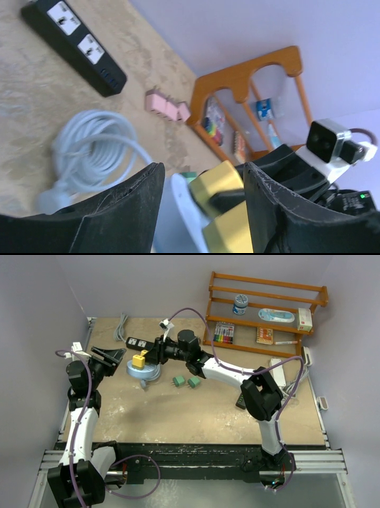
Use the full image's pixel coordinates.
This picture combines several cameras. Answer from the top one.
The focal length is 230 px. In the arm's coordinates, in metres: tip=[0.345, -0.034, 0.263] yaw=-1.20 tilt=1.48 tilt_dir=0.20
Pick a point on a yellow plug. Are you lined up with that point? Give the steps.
Yellow plug: pixel (220, 182)
Where the gripper would land, going straight down: (6, 205)
Gap right in the image ≈ 0.060 m
Gap up in the image ≈ 0.010 m
Image right, in the arm's axes = (cos(yaw), sin(yaw)) = (cos(-1.20), sin(-1.20)) = (0.362, -0.932)
Image up, in the arm's axes = (-sin(yaw), cos(yaw)) = (0.932, 0.362)
Move = gap right · image right + gap up · image up = 0.060 · (0.362, -0.932) + 0.010 · (0.932, 0.362) = (0.031, -0.052) m
Goal = tip + move = (0.345, -0.034) + (0.031, -0.052) = (0.376, -0.086) m
Length of the move = √(0.031² + (-0.052)²) = 0.061 m
Lined up (within 0.02 m)? 0.061 ≥ 0.02, so no
